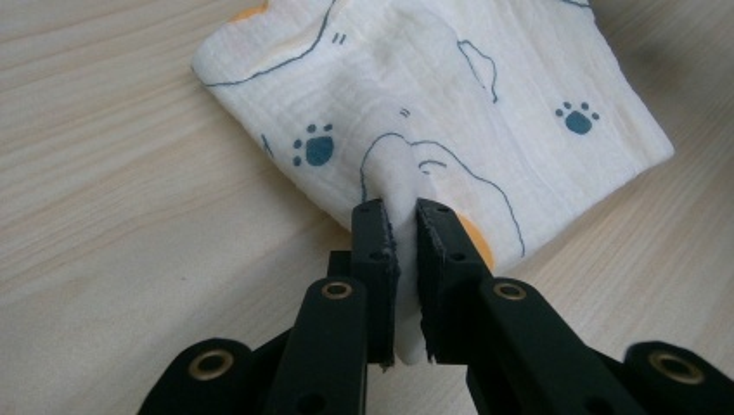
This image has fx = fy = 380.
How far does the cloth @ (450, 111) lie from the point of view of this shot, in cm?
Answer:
12.9 centimeters
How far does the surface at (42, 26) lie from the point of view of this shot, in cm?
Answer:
15.8 centimeters
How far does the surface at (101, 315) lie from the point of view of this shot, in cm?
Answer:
11.4 centimeters
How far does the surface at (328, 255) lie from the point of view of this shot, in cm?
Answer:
13.3 centimeters
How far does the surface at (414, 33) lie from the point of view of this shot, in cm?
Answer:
14.5 centimeters
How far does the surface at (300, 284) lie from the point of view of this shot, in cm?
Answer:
12.7 centimeters
